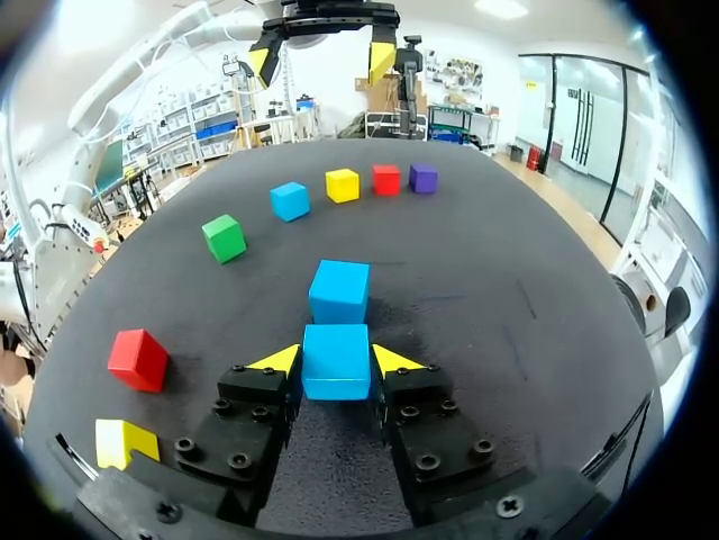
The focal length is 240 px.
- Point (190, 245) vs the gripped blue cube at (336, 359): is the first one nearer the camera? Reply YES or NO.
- NO.
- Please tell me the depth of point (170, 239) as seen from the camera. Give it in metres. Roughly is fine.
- 0.24m.
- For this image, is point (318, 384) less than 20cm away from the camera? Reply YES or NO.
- YES.
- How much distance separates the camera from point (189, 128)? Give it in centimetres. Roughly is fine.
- Approximately 350cm.
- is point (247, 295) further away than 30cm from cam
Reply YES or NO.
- NO.
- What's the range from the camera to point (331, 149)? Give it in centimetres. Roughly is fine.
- 48cm or so.
